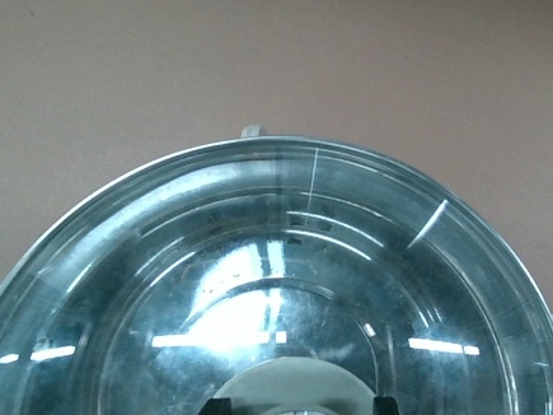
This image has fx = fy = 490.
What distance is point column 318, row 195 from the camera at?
19.6 cm
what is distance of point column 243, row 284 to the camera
20.4 cm
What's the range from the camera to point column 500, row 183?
34.7 cm
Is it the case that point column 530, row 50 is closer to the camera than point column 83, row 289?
nope
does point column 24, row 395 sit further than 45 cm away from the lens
nope
